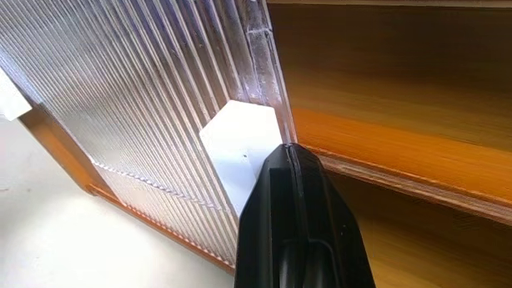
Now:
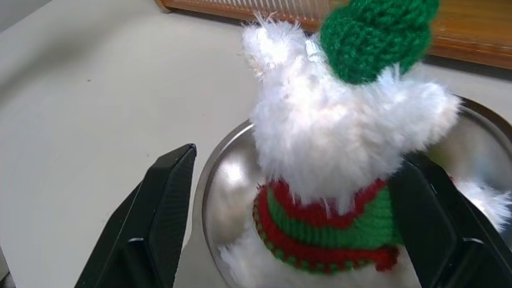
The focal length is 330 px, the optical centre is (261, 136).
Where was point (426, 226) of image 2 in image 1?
on the gripper
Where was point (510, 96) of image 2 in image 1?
out of view
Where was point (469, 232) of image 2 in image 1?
on the gripper
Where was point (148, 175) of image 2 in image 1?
on the gripper
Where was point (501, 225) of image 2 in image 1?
out of view
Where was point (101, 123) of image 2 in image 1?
out of view
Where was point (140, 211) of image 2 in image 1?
on the gripper
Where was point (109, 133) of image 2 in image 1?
out of view
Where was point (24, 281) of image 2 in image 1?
out of view
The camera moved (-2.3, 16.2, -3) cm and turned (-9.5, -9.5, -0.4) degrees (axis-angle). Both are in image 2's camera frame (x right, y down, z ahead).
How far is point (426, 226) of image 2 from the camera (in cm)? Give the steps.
In image 1: it moves with the camera, so can't triangulate
Estimated depth: about 7.9 cm
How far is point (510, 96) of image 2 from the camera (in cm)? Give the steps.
In image 1: out of view, so can't triangulate
Estimated depth: about 20.7 cm
